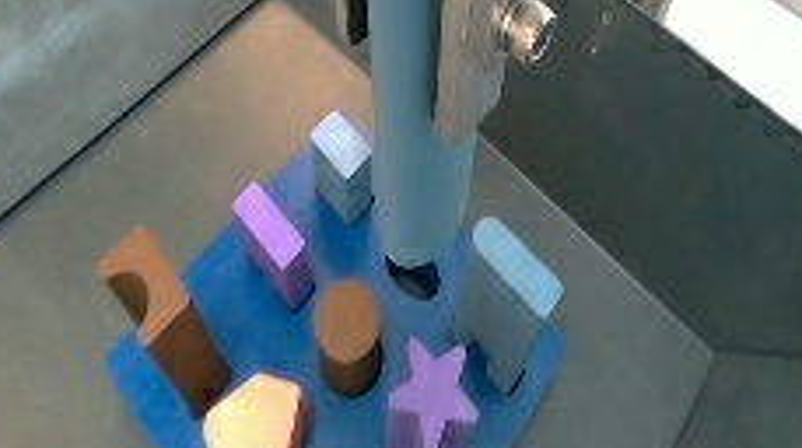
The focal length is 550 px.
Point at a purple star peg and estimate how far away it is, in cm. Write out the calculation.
Location: (432, 421)
Endpoints: (391, 417), (475, 425)
Apparent span = sqrt((475 - 391)^2 + (425 - 417)^2) = 84 px
Actual span: about 4.1 cm
Depth = focal length * actual span / apparent span = 550 * 4.1 / 84 = 26.8 cm
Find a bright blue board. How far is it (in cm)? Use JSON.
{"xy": [344, 439], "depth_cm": 35.1}
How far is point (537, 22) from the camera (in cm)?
10.8
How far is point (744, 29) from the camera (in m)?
0.569
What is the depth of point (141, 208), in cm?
47.4
